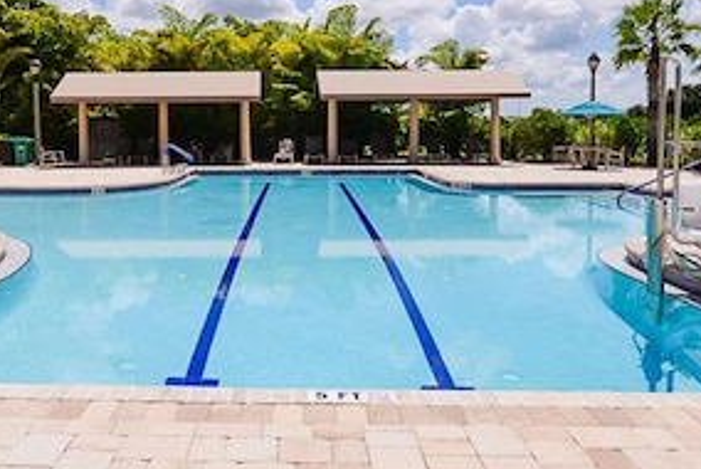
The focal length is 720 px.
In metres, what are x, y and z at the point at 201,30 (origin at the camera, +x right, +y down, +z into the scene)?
(-6.91, -9.37, 31.73)

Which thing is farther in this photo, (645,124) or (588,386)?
(645,124)

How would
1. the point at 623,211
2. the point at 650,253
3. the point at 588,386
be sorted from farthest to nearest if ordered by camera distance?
1. the point at 623,211
2. the point at 650,253
3. the point at 588,386

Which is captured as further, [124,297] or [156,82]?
[156,82]

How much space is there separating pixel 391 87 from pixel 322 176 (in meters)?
4.52

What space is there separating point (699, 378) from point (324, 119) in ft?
69.9

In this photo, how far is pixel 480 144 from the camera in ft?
88.7

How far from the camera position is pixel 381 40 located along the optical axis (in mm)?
30985

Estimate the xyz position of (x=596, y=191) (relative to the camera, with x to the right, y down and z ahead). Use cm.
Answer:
(580, -112, 1815)

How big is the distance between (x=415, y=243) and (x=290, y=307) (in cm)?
407

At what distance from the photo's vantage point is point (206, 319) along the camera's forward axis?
7.29 m

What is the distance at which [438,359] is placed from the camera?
6367mm

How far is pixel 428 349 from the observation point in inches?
261

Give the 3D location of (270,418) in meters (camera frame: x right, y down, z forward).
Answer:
(-0.44, 0.95, 3.83)

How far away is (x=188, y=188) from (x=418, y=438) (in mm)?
15641

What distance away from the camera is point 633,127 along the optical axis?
83.1 ft

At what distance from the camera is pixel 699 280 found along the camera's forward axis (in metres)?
7.44

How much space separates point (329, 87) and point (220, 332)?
17824 mm

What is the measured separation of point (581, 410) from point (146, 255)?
738 cm

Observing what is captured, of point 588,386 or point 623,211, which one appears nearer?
point 588,386

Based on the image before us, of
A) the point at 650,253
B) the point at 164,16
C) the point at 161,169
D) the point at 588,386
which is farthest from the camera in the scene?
the point at 164,16

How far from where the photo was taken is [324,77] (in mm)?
24489

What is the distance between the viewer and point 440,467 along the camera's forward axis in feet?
11.0
